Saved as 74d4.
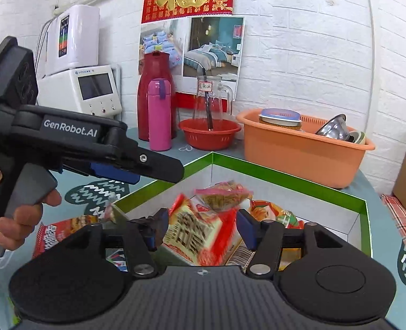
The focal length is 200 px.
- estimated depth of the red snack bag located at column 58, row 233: 202 mm
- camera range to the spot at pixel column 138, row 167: 129 mm
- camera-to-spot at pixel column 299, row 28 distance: 437 mm
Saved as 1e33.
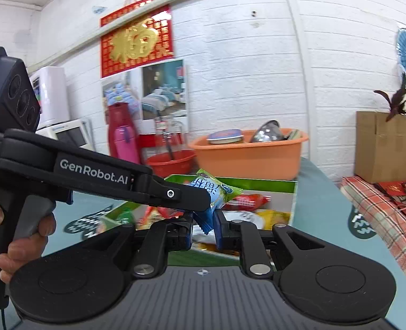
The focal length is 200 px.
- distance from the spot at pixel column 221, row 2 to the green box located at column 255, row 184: 688 mm
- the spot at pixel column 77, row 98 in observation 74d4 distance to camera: 573 mm
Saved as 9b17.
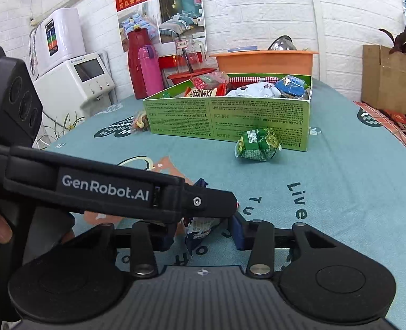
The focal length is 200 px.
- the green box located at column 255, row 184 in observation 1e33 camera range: 360 mm
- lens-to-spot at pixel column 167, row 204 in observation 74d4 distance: 283 mm
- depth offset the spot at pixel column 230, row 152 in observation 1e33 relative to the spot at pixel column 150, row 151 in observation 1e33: -312 mm
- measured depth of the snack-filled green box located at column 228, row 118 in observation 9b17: 263 mm
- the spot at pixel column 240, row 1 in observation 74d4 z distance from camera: 465 mm
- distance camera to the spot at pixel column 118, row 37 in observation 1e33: 678 mm
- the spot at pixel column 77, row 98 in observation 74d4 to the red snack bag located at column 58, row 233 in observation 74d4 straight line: 556 mm
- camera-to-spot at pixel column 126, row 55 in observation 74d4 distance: 683 mm
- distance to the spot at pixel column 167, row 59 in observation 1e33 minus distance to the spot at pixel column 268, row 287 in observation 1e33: 618 mm
